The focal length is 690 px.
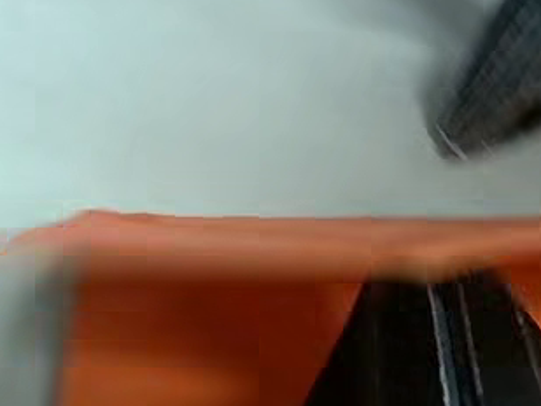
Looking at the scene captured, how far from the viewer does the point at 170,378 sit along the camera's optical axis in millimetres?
97

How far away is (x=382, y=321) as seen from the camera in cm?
7.2

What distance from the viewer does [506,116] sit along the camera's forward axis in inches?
5.12

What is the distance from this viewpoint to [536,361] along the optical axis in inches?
2.66

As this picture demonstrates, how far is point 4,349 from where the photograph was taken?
0.332ft

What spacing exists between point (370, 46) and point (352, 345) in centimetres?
9.7

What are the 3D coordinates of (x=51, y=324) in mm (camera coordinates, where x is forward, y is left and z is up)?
(103, 31, -17)

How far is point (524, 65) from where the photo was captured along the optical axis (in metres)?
0.126

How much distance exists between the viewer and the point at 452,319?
2.86 inches

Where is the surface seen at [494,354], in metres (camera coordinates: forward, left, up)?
(0.068, -0.023, -0.016)

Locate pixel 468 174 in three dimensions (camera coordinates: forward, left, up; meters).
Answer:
(0.135, -0.040, 0.006)

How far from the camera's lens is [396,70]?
0.150m

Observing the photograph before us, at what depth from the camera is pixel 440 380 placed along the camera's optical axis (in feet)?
0.215
